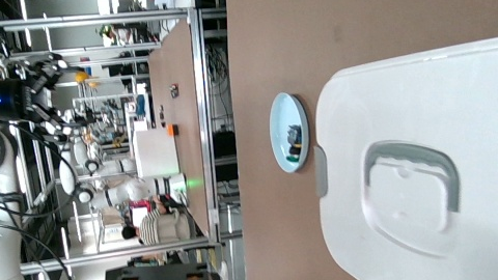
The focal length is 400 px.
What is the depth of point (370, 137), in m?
0.39
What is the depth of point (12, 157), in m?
0.70
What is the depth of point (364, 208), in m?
0.42
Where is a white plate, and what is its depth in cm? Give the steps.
Location: (287, 112)
Edge pixels: (289, 94), (289, 172)
Span in pixels = 172 - 94 = 78 px
True span ~ 17.9 cm
Distance = focal length * true span / span in pixels = 400 * 17.9 / 78 = 91.8 cm
